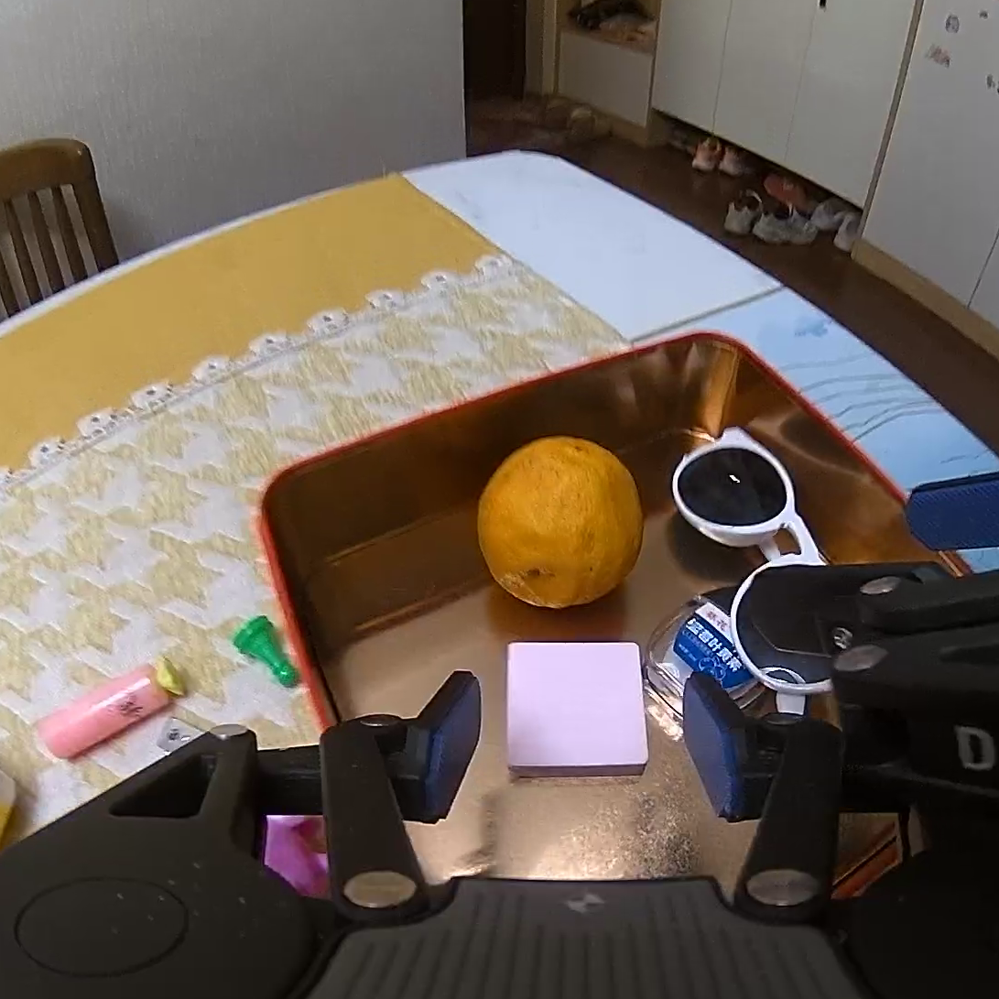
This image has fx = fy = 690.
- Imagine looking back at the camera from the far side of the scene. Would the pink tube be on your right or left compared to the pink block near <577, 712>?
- Right.
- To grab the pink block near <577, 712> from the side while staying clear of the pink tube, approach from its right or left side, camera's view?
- Right.
